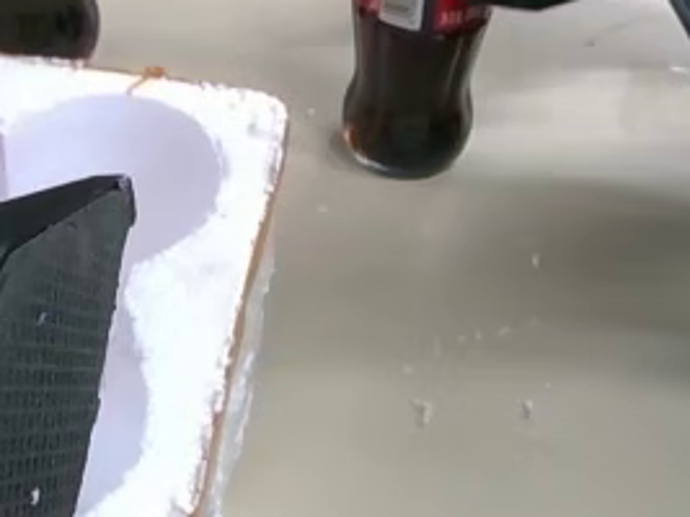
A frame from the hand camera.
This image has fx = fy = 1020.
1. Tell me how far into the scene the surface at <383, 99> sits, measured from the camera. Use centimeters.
Roughly 41.4 cm.
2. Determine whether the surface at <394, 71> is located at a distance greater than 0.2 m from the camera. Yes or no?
Yes
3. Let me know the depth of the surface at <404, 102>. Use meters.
It's about 0.411 m away.
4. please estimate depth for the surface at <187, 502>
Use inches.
Around 8.3 in.
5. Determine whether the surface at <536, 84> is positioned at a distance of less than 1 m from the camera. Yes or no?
Yes
